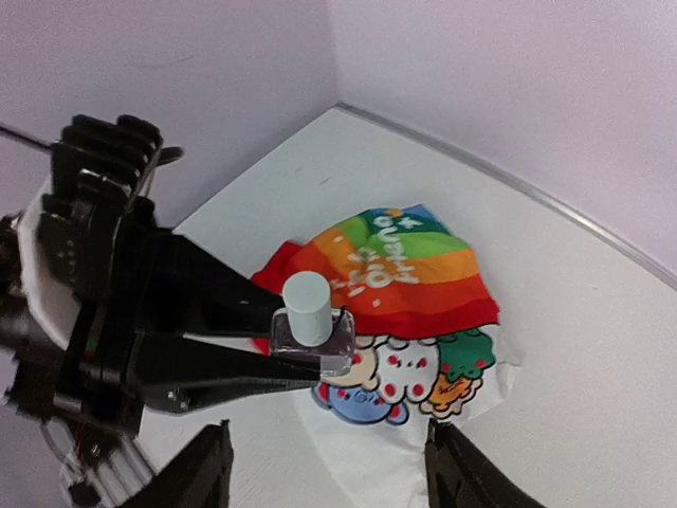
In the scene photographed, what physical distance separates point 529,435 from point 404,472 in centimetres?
16.7

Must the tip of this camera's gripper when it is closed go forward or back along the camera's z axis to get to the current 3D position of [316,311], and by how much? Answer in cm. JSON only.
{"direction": "forward", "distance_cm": 2.2}

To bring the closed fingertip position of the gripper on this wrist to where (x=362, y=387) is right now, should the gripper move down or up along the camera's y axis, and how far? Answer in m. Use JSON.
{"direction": "down", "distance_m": 0.089}

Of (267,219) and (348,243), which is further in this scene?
(267,219)

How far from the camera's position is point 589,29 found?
0.33 meters

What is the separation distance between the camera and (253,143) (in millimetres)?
694

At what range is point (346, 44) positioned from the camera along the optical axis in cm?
67.3

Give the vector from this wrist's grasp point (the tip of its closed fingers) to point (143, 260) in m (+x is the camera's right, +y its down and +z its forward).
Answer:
(-0.081, -0.049, 0.046)

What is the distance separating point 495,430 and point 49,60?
0.74 meters

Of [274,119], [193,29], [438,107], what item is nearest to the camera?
[193,29]

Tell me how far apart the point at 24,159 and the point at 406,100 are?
0.68m

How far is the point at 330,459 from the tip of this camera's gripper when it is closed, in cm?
32.4

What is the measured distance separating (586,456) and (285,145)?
2.427ft

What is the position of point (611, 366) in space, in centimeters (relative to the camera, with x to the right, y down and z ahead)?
(38.8, 15.4, 38.4)

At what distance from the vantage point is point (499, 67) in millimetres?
484

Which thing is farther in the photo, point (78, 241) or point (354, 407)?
point (354, 407)

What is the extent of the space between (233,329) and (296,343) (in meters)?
0.04

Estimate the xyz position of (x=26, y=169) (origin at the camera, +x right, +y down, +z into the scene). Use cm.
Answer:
(-43.2, -12.1, 38.4)

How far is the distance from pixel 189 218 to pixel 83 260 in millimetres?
600

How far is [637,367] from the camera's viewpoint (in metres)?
0.37

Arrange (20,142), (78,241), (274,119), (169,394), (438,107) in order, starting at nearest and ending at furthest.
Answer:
(78,241), (169,394), (20,142), (438,107), (274,119)

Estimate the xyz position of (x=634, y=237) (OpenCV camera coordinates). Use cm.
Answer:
(52.9, -3.0, 48.3)

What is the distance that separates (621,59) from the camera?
1.081ft

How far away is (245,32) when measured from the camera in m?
0.54

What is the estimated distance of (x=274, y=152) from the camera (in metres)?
0.71

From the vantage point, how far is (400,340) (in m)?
0.37

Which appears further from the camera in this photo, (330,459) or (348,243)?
(348,243)
